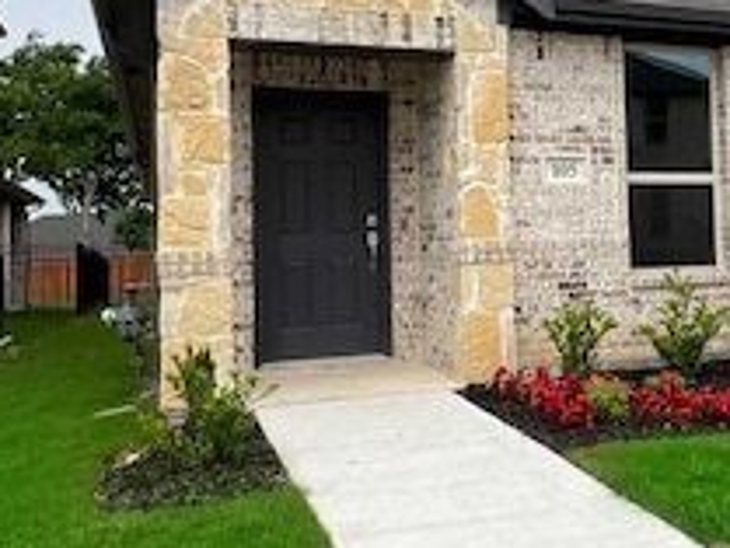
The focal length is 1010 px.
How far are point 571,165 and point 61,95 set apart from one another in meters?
29.4

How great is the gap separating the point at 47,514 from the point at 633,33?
6339 mm

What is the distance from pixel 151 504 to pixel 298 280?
13.9 ft

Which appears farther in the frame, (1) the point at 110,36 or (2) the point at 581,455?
(1) the point at 110,36

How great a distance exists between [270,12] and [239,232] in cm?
215

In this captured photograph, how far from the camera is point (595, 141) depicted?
30.9 feet

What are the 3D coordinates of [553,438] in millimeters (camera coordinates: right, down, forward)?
(1301, 1130, 7025)

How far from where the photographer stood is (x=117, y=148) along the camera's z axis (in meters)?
39.4

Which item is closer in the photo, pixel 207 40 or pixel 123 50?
pixel 207 40

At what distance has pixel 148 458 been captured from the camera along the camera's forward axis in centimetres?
720

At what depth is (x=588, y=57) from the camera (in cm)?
942

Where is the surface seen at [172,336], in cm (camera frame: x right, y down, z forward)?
(-132, 43, 830)

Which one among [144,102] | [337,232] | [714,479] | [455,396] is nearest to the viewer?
[714,479]

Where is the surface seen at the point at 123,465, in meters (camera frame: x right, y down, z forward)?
(-1.40, 1.17, 7.20)

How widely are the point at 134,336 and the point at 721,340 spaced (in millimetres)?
6064

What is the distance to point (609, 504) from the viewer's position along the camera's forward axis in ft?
18.1

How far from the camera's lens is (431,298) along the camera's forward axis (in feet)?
32.4

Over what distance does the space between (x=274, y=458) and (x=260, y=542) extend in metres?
1.61

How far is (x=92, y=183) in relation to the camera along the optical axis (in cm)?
4228

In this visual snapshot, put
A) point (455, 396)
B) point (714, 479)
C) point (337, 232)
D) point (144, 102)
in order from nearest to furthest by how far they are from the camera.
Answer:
point (714, 479)
point (455, 396)
point (337, 232)
point (144, 102)

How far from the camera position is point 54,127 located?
35969mm

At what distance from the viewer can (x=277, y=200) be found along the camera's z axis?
10.2m

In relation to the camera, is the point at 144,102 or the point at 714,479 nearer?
the point at 714,479
